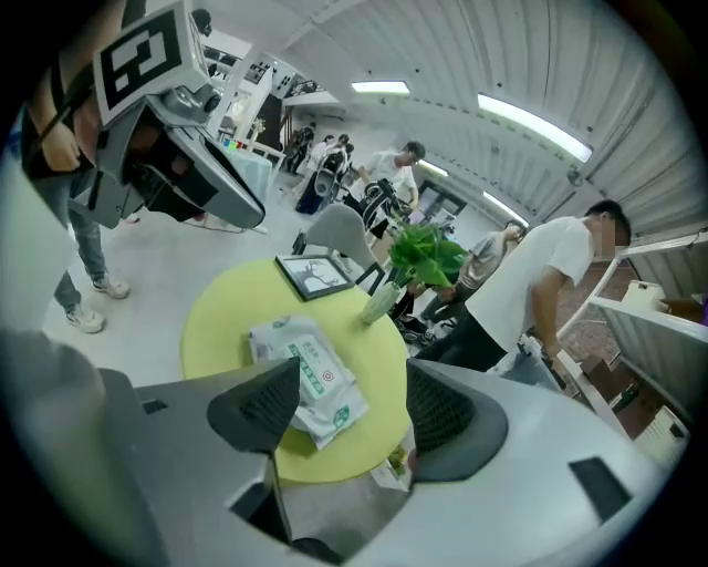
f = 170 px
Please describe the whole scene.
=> A round yellow-green table holds a white and green package, a framed picture and a vase with leafy greenery, with gripper jaws in the foreground. Another gripper-like device with a black and white square marker is at the upper left. Several people stand or work around the room, under a ribbed ceiling with bright strip lights.
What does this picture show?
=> A gripper's jaws reach toward a white and green soft package on a round yellow-green table, with several people in the room behind.
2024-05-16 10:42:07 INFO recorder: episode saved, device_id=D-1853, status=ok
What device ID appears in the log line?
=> The device ID in the log line is D-1853.
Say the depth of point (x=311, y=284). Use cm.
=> I'd say 43.6 cm.
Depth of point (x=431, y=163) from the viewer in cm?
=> Estimated at 410.9 cm.
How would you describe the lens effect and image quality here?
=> Strong fisheye distortion, dark corners, slightly soft
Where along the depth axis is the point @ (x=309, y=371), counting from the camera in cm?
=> Looks like 21.2 cm.
